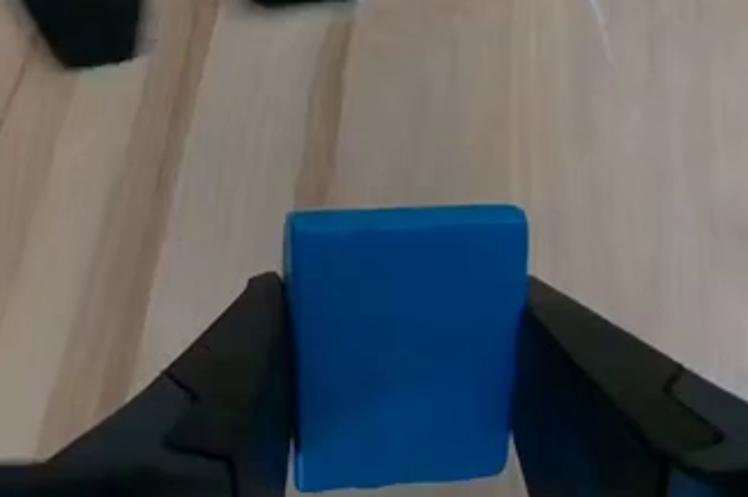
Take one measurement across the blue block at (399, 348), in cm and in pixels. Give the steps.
Real size ≈ 2.7 cm
Opposite edges: (298, 352), (516, 344)
Size in pixels = sqrt((516 - 298)^2 + (352 - 344)^2) = 218 px
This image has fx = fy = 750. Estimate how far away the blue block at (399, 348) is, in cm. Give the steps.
Distance from the camera = focal length * real size / size in pixels = 750 * 2.7 / 218 = 9.3 cm
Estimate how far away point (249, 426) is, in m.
0.07
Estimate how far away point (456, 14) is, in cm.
21.6
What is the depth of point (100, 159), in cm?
23.1
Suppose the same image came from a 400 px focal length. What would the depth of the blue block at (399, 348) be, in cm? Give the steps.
Distance from the camera = focal length * real size / size in pixels = 400 * 2.7 / 218 = 5.0 cm
